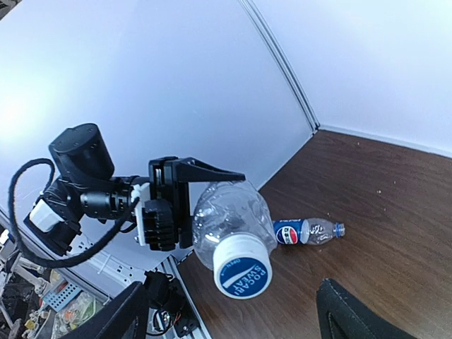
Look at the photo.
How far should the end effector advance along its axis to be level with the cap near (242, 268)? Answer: 0.025 meters more.
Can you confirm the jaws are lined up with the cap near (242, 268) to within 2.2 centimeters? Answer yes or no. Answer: Yes.
